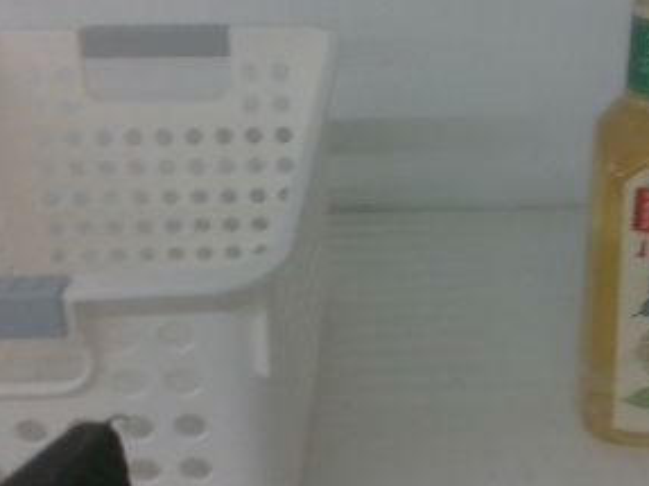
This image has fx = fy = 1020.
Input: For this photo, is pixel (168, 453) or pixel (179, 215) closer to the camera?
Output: pixel (168, 453)
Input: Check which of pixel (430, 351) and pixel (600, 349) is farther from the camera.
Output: pixel (430, 351)
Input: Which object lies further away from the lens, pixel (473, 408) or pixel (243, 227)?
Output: pixel (243, 227)
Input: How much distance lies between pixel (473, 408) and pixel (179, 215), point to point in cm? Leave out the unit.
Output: 18.7
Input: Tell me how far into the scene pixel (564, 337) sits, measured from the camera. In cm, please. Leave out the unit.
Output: 49.4
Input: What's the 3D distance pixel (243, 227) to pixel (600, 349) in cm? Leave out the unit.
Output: 21.2
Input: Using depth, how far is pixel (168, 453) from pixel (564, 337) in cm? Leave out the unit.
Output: 26.1
